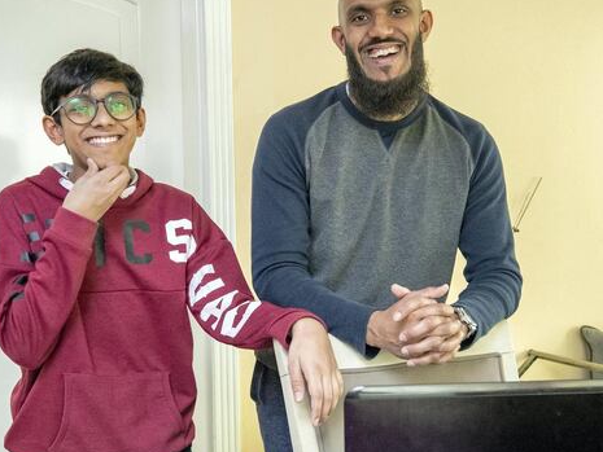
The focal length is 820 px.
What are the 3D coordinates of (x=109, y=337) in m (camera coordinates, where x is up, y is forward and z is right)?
(-0.20, 1.48, -0.34)

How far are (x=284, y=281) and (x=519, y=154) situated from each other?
179cm

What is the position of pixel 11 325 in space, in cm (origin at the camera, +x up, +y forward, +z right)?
(-16, 134, -47)

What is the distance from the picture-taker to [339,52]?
262 cm

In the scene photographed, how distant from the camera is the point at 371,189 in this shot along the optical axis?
1.57 m

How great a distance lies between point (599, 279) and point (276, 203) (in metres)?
2.07

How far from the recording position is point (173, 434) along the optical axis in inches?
57.5

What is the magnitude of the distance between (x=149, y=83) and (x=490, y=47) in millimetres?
1214

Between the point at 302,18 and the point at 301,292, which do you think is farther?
the point at 302,18

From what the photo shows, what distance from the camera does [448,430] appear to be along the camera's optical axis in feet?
2.67

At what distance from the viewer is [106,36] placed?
244 cm

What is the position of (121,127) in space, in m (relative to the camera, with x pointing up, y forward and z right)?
(0.18, 1.51, -0.33)

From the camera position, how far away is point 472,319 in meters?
1.30

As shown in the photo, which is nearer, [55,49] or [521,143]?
[55,49]

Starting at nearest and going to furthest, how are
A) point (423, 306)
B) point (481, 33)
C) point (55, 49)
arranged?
point (423, 306), point (55, 49), point (481, 33)

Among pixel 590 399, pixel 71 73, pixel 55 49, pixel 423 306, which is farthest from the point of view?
pixel 55 49

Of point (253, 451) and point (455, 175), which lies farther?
point (253, 451)

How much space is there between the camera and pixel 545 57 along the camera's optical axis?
3016mm

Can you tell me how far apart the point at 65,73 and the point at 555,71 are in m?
2.08

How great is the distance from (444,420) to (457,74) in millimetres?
2194

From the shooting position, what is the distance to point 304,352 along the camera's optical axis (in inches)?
46.3

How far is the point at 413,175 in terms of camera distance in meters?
1.60

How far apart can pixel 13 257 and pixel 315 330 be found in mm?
547
